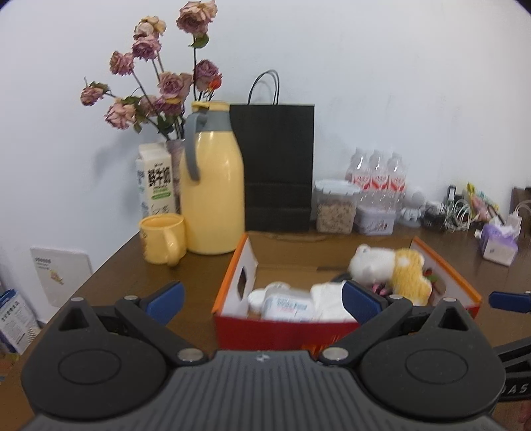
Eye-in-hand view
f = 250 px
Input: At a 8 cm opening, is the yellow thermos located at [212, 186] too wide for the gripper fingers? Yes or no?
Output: yes
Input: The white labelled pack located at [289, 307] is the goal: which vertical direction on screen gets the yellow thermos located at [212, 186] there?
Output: down
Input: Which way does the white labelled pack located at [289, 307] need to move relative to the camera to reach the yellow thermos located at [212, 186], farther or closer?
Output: farther
